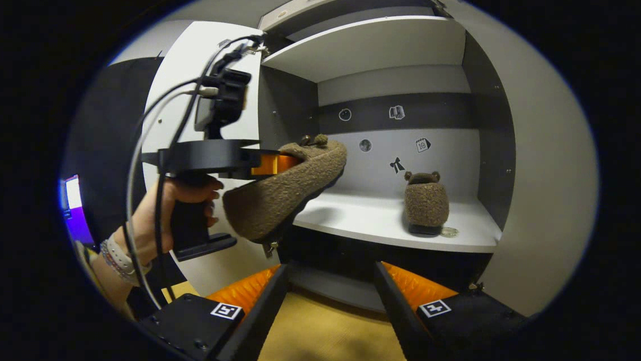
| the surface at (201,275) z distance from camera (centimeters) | 26 |
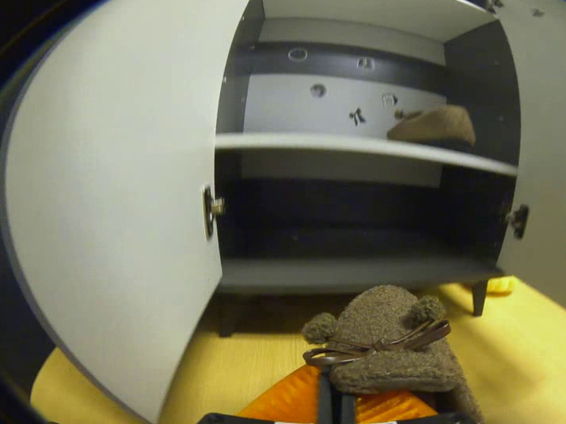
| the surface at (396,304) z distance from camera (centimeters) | 14 |
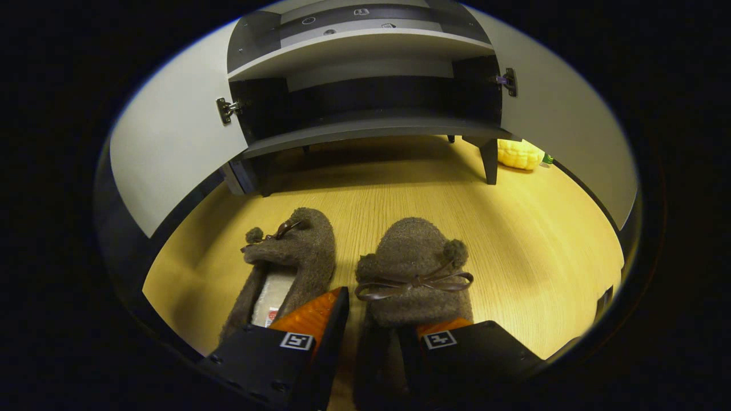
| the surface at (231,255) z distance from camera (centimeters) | 23 |
